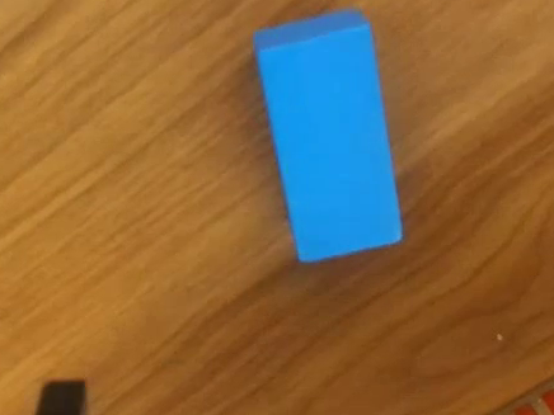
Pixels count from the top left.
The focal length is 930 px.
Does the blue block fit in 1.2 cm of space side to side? no
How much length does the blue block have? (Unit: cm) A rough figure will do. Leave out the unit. 6
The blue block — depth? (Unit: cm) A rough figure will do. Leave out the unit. 23
